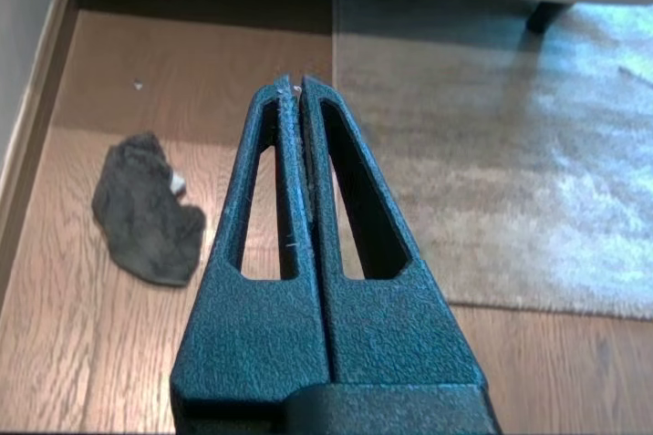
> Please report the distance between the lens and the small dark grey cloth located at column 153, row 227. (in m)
0.725
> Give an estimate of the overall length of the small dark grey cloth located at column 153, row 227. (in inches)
7.3
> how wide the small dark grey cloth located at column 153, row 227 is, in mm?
98
